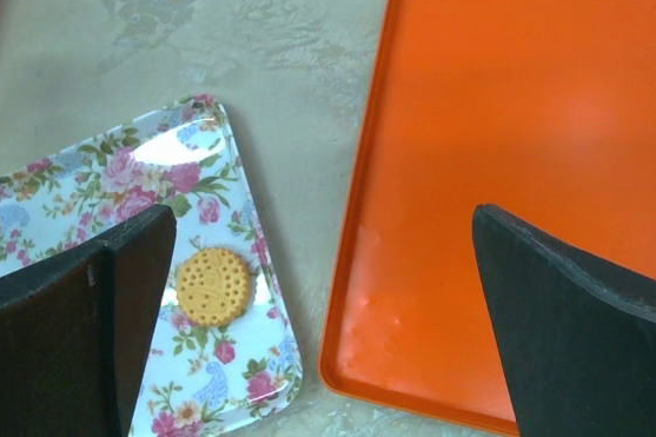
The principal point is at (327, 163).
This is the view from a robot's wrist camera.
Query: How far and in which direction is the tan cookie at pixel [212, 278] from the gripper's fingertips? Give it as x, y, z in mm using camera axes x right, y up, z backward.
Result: (-69, -56, -165)
